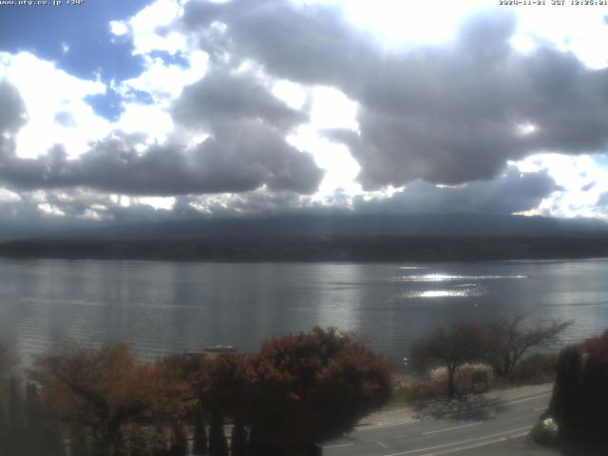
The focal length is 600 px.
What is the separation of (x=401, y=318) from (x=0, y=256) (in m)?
53.8

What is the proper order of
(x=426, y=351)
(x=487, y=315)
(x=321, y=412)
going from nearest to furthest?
(x=321, y=412) < (x=426, y=351) < (x=487, y=315)

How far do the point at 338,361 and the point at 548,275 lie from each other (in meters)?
74.4

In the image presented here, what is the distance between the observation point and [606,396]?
37.6ft

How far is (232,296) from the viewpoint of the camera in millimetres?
51438

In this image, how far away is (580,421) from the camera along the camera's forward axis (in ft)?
38.0

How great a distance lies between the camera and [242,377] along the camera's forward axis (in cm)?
1239

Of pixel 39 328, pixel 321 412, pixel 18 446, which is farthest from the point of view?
pixel 39 328

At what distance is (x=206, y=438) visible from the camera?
11.8 metres

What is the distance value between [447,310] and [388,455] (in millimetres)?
33620

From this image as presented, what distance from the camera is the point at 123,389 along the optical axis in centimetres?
1081

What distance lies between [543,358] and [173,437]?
628 inches

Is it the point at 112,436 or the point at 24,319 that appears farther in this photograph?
the point at 24,319

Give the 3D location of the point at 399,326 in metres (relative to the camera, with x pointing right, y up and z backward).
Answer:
(5.61, -5.78, -35.34)

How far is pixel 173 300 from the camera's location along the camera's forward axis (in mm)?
47781

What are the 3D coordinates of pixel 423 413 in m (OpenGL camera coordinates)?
(3.04, -4.73, -15.31)

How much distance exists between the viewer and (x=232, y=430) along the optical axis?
486 inches

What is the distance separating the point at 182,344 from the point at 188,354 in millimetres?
11743

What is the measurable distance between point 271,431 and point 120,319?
2664cm

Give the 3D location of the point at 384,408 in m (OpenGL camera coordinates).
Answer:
(2.07, -4.67, -15.52)

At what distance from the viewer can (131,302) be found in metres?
45.8

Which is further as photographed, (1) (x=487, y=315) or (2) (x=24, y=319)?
(1) (x=487, y=315)
